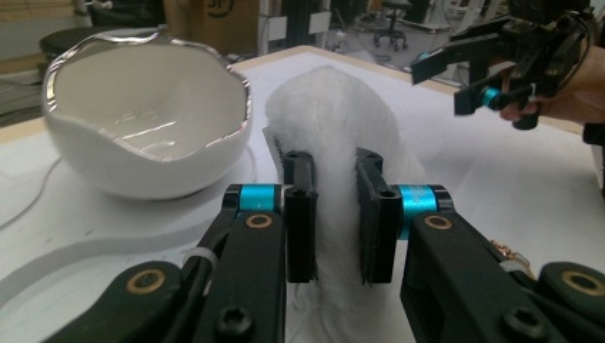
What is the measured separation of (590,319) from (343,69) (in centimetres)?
57.4

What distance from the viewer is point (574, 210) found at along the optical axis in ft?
0.99

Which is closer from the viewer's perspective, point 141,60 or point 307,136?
point 307,136

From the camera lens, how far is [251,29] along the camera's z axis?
8.388 feet

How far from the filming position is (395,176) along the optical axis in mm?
135

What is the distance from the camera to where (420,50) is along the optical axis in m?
3.32

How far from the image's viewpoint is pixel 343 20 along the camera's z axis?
371.6 cm

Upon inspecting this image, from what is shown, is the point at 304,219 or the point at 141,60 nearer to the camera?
the point at 304,219

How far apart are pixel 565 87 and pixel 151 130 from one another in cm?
35.9

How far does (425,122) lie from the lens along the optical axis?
0.43 metres

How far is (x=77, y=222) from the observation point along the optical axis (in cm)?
21.0

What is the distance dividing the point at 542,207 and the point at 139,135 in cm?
38.2

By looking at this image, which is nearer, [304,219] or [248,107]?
[304,219]

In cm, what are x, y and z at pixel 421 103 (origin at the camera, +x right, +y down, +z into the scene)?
(18.6, -10.6, 48.2)

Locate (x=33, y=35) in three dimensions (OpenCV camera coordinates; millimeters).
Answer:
(-1236, -626, 1414)

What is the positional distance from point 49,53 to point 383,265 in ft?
3.75

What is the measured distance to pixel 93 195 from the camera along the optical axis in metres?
0.23

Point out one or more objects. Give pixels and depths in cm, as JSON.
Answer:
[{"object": "white bowl", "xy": [143, 135], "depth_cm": 26.3}, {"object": "fluffy white toy", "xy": [336, 129], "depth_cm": 10.6}]
